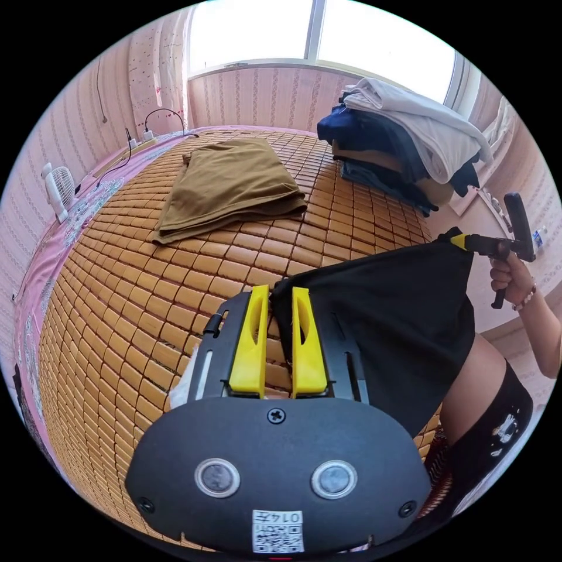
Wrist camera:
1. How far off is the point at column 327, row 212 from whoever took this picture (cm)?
24.0 centimeters
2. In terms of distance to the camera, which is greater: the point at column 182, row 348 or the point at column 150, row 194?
The point at column 150, row 194
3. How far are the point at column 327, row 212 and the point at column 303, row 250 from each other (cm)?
9.1 centimeters
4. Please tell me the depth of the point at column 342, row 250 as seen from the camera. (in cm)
21.1 centimeters
